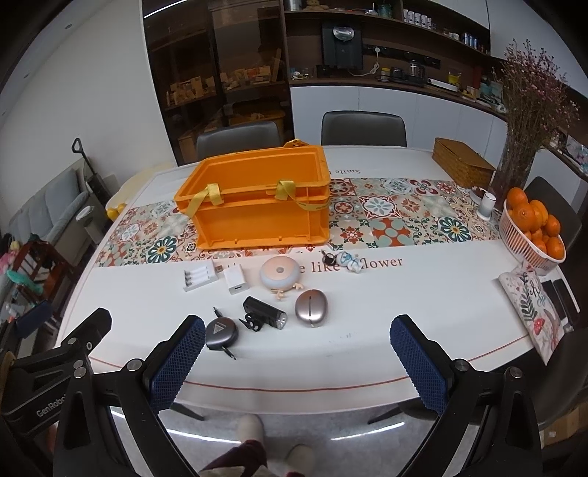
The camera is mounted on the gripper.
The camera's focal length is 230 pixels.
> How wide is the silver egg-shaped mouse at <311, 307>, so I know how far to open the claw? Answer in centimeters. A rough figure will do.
It's about 5 centimeters across.
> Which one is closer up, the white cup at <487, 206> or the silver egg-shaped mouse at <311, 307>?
I'd say the silver egg-shaped mouse.
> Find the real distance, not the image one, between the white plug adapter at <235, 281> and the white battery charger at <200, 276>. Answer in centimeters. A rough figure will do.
~9 centimeters
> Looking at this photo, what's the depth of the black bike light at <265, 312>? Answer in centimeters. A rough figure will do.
The camera is 34 centimeters from the black bike light at <265, 312>.
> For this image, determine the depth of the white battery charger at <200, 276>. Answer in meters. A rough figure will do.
Around 0.43 meters.
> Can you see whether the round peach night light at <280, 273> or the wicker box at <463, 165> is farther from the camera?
The wicker box is further.
